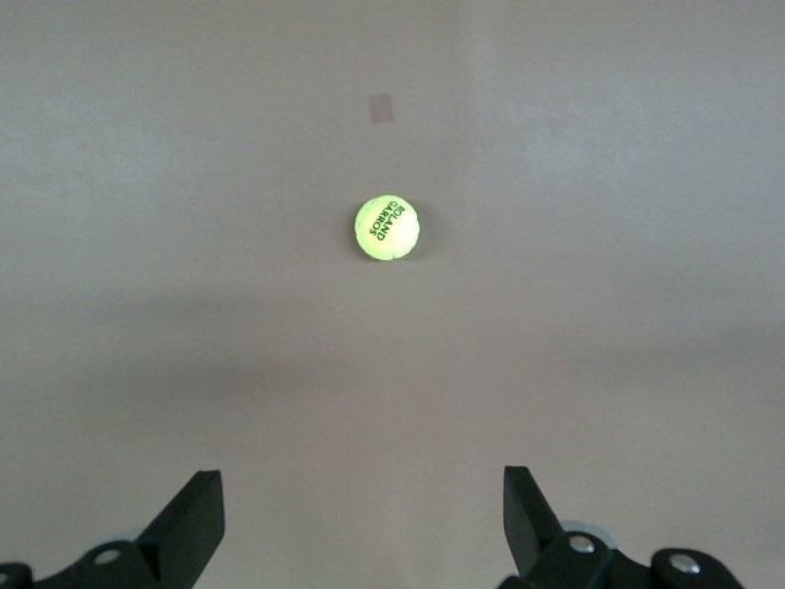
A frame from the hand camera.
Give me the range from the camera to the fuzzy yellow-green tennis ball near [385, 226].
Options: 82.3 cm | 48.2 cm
48.2 cm

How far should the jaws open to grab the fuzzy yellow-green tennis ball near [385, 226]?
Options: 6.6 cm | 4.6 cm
6.6 cm

